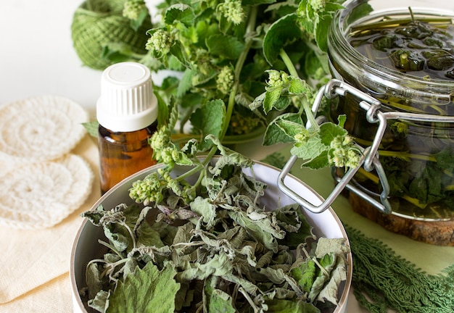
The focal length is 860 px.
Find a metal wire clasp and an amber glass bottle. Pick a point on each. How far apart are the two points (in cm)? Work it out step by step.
Metal wire clasp: pixel (365, 159), depth: about 37.2 cm
Amber glass bottle: pixel (125, 122), depth: about 40.3 cm
Difference in the image plane: about 10.9 cm
Depth difference = 40.3 - 37.2 = 3.1 cm
Straight-line distance = sqrt(difference in the image plane^2 + depth difference^2) = sqrt(10.9^2 + 3.1^2) = 11.3 cm
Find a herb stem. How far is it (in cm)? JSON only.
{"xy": [239, 69], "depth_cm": 45.2}
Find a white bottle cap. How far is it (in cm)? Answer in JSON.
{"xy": [126, 98], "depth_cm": 39.9}
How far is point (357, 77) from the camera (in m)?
0.398
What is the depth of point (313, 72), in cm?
47.6
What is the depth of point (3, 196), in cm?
44.1
